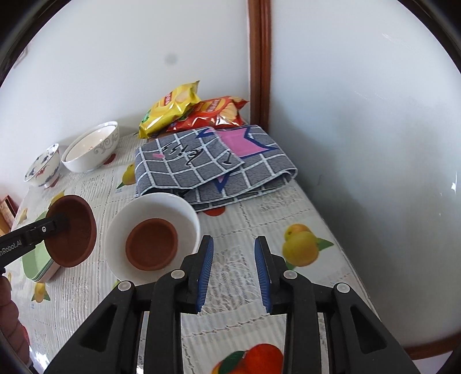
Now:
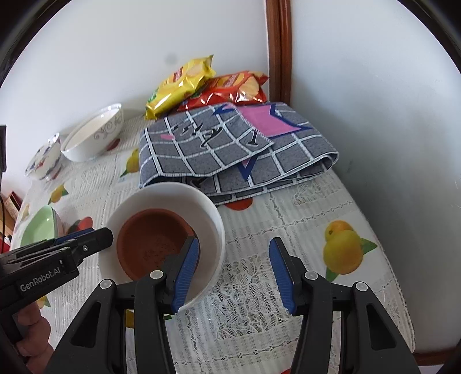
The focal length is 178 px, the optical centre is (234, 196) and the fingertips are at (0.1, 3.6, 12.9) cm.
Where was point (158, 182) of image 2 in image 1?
[152, 192]
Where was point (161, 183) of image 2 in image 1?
[154, 193]
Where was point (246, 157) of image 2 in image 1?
[221, 174]
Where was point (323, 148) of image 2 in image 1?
[283, 165]
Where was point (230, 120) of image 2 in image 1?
[210, 143]
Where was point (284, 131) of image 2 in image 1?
[254, 151]
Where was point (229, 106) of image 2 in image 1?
[210, 130]
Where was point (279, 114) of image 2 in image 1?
[251, 137]
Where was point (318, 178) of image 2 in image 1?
[281, 190]
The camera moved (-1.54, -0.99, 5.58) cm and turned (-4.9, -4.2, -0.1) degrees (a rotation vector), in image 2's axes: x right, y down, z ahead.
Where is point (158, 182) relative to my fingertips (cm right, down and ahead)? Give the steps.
Match in image 1: (152, 192)
Lens distortion: small
With the camera's turn undone = (152, 192) rotated by (4.9, 4.2, 0.1) degrees = (167, 177)
Disparity in x = 167 − 158 = 9 px, too small to triangulate
Estimated depth ≈ 17.5 cm
Right of the camera ≈ -7.9 cm
Down from the camera ≈ -1.5 cm
Offset = (right, down, depth) − fingertips = (-7.9, -1.5, 17.5) − (0.1, 3.6, 12.9) = (-8.0, -5.1, 4.6) cm
Between the fingers? no
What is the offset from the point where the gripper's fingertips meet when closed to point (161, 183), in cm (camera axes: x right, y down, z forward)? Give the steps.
Match in image 1: (154, 193)
Lens distortion: small
With the camera's turn undone = (154, 193) rotated by (4.9, 4.2, 0.1) degrees = (169, 178)
Disparity in x = 169 − 161 = 8 px, too small to triangulate
Estimated depth ≈ 16.4 cm
Right of the camera ≈ -7.1 cm
Down from the camera ≈ -1.3 cm
Offset = (right, down, depth) − fingertips = (-7.1, -1.3, 16.4) − (0.1, 3.6, 12.9) = (-7.2, -4.9, 3.5) cm
Between the fingers? no
